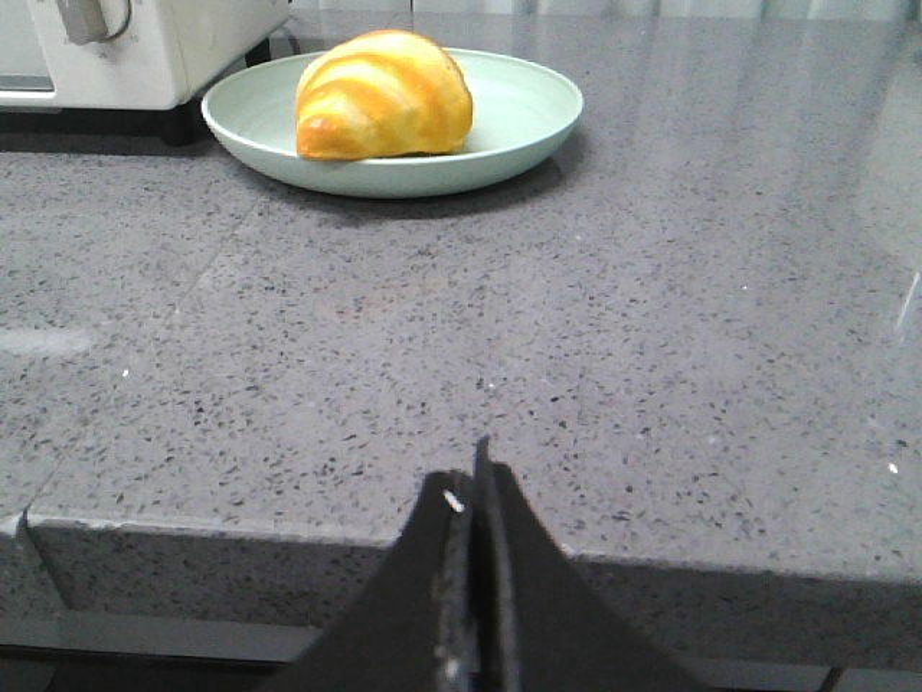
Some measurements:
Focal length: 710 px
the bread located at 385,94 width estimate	0.076 m.
